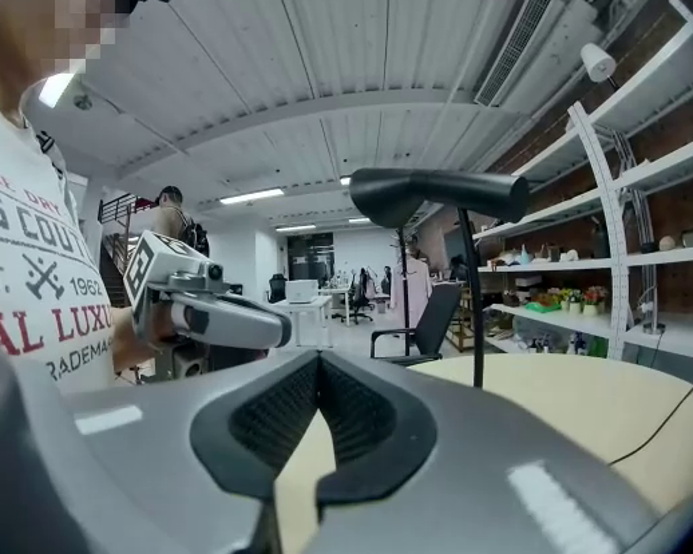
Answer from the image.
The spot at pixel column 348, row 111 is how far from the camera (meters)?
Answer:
1.65
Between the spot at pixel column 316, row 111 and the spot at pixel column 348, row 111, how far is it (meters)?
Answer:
0.33
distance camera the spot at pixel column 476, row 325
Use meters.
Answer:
0.21
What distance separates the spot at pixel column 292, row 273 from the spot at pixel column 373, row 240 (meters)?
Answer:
2.16
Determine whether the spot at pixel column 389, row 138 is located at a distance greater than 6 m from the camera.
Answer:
no
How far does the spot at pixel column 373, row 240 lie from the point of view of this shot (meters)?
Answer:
4.65
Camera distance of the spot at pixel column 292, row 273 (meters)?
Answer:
4.92
